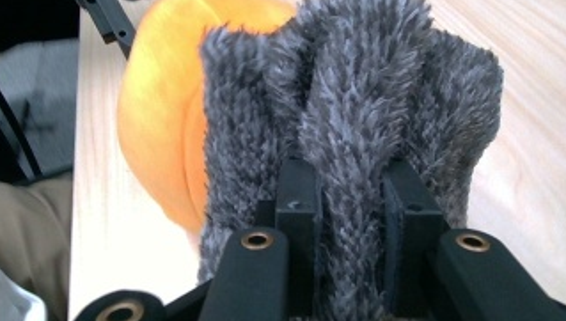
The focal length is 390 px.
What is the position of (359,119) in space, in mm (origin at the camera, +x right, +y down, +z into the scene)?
(16, -9, 82)

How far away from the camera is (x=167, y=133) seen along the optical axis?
5.43 inches

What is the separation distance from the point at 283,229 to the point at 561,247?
18.1 cm

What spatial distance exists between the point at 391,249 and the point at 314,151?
1.05 inches

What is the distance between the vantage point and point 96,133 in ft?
0.910

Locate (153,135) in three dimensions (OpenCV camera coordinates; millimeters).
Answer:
(-46, -9, 140)

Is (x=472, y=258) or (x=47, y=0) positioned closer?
(x=472, y=258)

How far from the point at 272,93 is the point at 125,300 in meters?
0.052

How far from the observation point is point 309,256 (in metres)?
0.076

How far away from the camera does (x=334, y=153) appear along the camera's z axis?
8.4cm

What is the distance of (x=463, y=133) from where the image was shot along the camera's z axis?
0.297ft

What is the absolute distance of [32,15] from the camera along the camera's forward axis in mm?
1191

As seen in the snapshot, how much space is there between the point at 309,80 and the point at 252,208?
0.112 feet

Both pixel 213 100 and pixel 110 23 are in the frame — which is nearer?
pixel 213 100

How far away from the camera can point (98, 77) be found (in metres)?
0.318

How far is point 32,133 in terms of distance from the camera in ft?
4.232

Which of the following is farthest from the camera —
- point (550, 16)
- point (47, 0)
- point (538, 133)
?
point (47, 0)

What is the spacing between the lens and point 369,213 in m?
0.084

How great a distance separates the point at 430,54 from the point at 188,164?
3.45 inches

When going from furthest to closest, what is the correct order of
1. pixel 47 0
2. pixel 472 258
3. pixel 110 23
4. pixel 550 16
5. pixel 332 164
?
pixel 47 0
pixel 550 16
pixel 110 23
pixel 332 164
pixel 472 258

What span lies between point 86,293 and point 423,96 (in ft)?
0.641

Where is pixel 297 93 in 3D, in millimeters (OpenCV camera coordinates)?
(3, -16, 88)

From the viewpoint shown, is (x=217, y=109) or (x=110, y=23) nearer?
(x=217, y=109)
